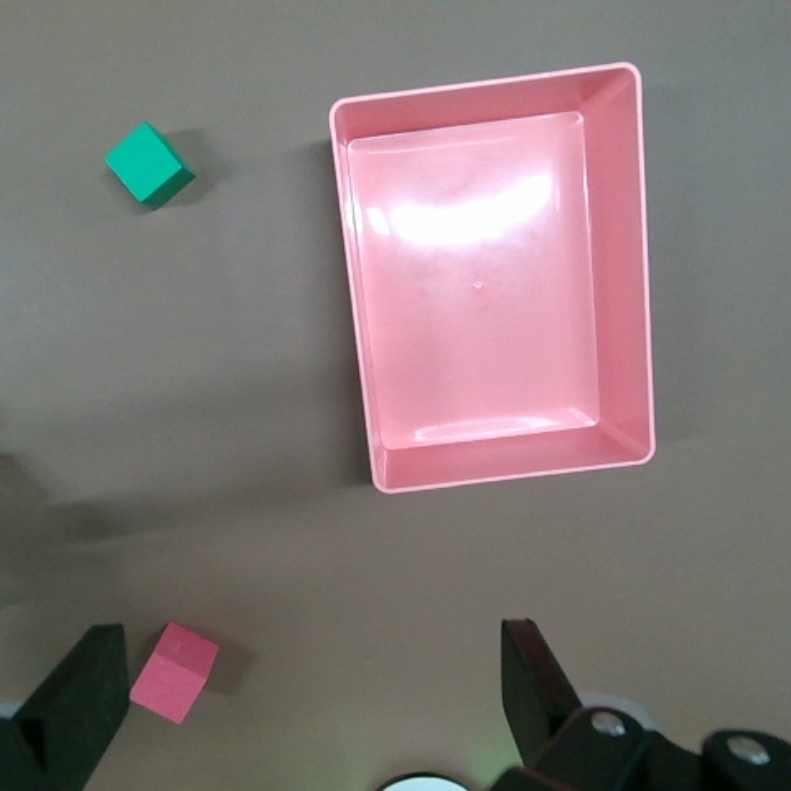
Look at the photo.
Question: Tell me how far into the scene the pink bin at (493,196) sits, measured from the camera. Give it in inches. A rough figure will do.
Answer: 23

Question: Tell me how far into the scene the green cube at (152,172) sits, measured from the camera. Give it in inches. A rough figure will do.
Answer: 22

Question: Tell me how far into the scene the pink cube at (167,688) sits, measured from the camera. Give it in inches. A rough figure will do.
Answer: 25

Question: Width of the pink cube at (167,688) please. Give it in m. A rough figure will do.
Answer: 0.06

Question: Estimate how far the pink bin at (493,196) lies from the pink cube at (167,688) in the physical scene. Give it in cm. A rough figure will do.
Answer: 57

